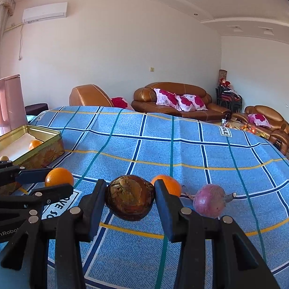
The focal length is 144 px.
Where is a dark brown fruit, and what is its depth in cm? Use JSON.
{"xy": [129, 197], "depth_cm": 10.1}
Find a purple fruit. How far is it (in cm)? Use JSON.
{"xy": [209, 200], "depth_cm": 15.3}
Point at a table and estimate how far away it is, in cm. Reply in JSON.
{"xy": [197, 148], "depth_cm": 31.0}
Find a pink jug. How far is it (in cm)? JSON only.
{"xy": [9, 101], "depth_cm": 35.4}
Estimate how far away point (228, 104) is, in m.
2.90
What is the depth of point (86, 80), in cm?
225.8
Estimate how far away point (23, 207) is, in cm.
9.0
